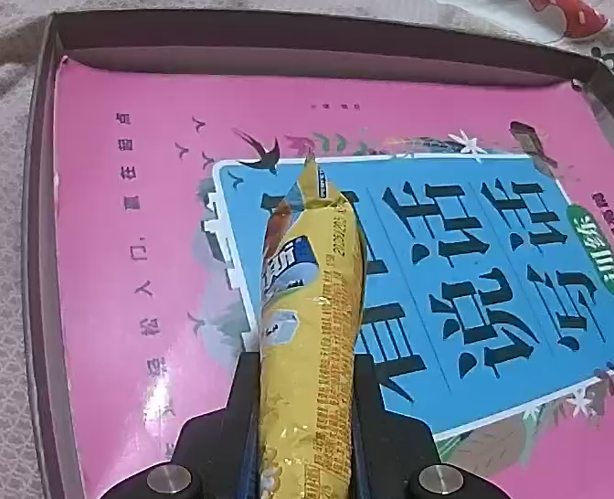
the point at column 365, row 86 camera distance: 25.4 centimeters
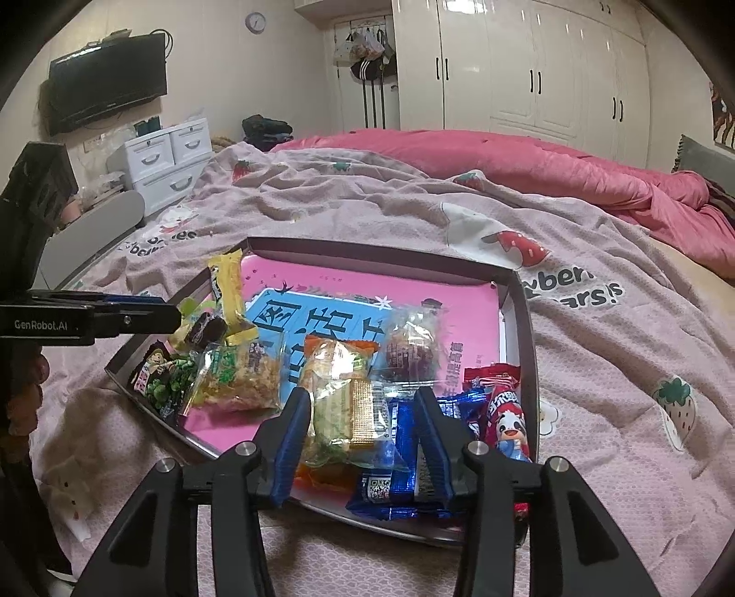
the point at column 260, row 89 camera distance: 166.9 centimeters
